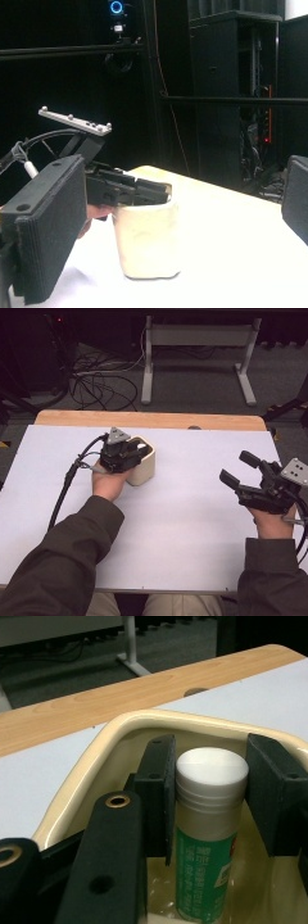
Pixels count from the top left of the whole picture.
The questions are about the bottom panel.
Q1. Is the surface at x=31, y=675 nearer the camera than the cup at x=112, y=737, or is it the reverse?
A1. The cup at x=112, y=737

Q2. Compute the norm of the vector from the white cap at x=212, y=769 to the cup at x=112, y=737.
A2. 38 millimetres

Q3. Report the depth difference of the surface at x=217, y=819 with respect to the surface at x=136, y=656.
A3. -1815 millimetres

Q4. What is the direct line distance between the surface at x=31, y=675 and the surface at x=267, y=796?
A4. 1883 millimetres

